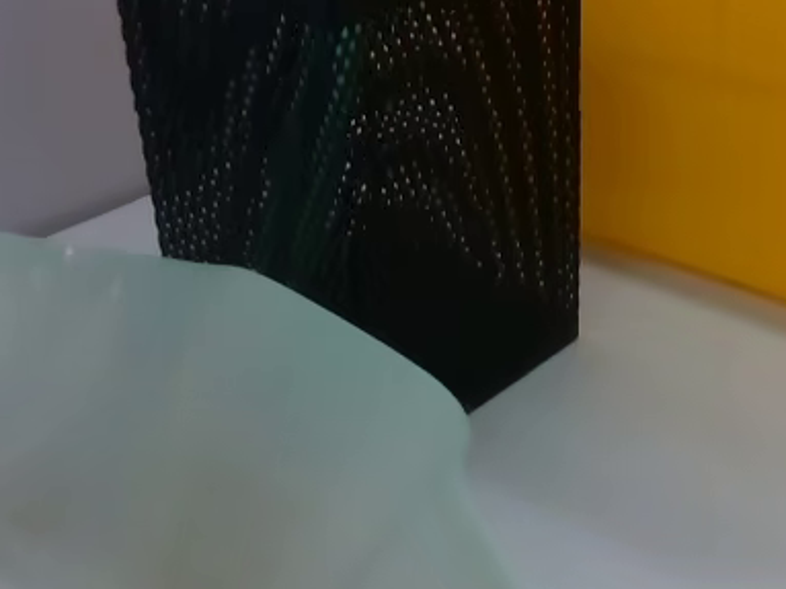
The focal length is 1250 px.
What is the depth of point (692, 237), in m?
0.330
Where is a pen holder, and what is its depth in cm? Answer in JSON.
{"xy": [362, 136], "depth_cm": 23.7}
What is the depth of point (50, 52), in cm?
35.1
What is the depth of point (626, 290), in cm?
33.4
